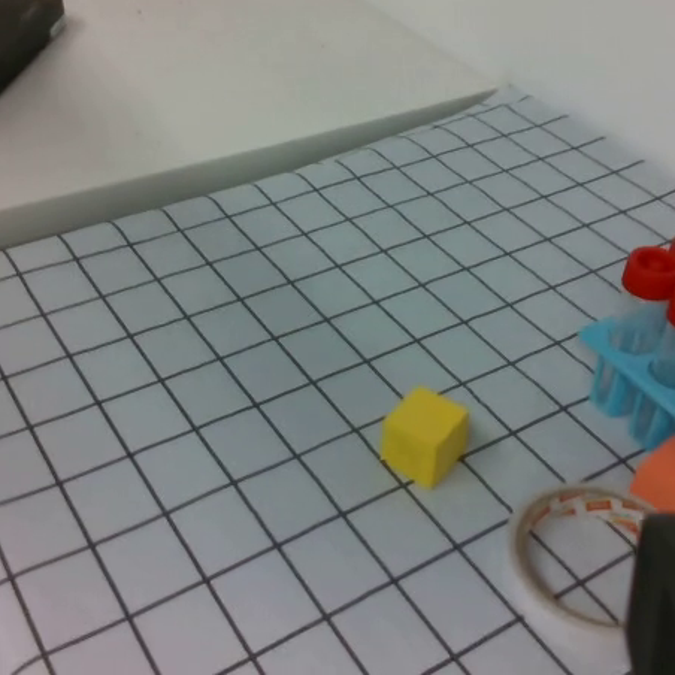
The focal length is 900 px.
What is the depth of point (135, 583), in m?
0.43
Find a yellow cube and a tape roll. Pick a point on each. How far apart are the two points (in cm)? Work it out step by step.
Yellow cube: at (424, 432), depth ≈ 45.5 cm
Tape roll: at (587, 641), depth ≈ 39.0 cm
Difference in the image plane ≈ 10.3 cm
Depth difference = 45.5 - 39.0 = 6.5 cm
Straight-line distance = √(difference in the image plane² + depth difference²) = √(10.3² + 6.5²) = 12.2 cm
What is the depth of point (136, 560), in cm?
43.6
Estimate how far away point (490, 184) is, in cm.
72.2
